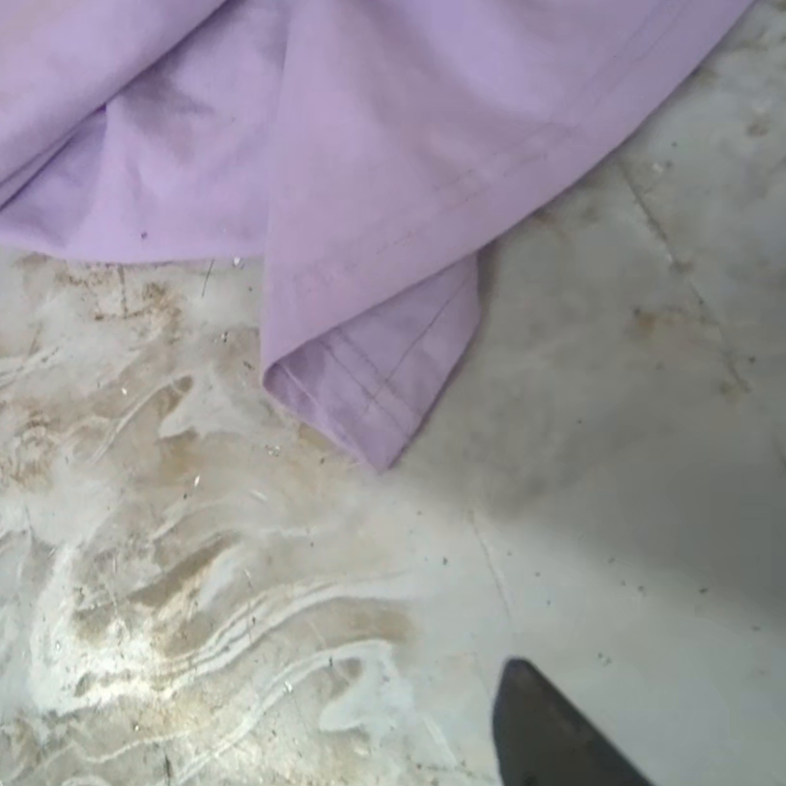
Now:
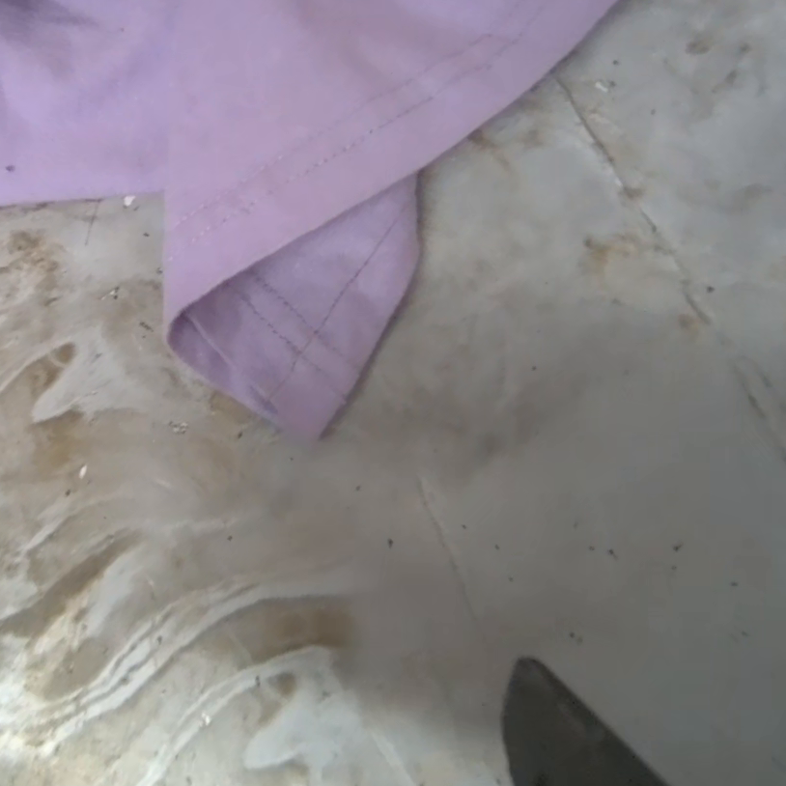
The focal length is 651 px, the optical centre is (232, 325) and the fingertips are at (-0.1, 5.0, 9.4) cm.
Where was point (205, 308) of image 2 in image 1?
[294, 358]
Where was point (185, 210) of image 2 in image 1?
[278, 279]
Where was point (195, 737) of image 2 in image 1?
[280, 700]
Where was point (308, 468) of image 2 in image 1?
[377, 493]
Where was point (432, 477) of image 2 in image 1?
[483, 509]
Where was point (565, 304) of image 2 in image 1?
[611, 366]
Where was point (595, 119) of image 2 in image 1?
[650, 197]
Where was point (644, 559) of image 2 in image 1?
[671, 597]
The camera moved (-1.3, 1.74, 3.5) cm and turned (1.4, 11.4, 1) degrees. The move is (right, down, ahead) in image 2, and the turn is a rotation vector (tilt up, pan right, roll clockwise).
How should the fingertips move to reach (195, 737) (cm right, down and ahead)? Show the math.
Match in image 1: (280, 700)
Lens distortion: small
With the camera's turn undone = (280, 700) rotated by (-1.4, -11.4, -1) degrees = (157, 723)
Parallax in x = 157 - 195 = -38 px
Pixels from centre = 157 - 232 = -75 px
Depth = (focal length * move right - pixels from centre * move ahead) / parallax = (651 * (-1.3) - (-75) * 3.5) / (-38) = (-846.3 - (-262.5)) / (-38) = -583.8 / (-38) = 15.4 cm
Right of the camera: about -0.9 cm
Down from the camera: about 9.1 cm
From the fingertips = (right, down, depth) - fingertips = (-0.9, 9.1, 15.4) - (-0.1, 5.0, 9.4) = (-0.8, 4.1, 6.0) cm
Would the fingertips close on that exact spot? no
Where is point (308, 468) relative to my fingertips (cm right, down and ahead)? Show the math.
Match in image 1: (377, 493)
Lens distortion: small
With the camera's turn undone = (377, 493) rotated by (-1.4, -11.4, -1) degrees = (249, 504)
Parallax in x = 249 - 308 = -59 px
Pixels from centre = 249 - 232 = 17 px
Depth = (focal length * move right - pixels from centre * move ahead) / parallax = (651 * (-1.3) - 17 * 3.5) / (-59) = (-846.3 - 59.5) / (-59) = -905.8 / (-59) = 15.4 cm
Right of the camera: about 1.8 cm
Down from the camera: about 3.2 cm
From the fingertips = (right, down, depth) - fingertips = (1.8, 3.2, 15.4) - (-0.1, 5.0, 9.4) = (1.9, -1.8, 6.0) cm
Would the fingertips close on that exact spot? no
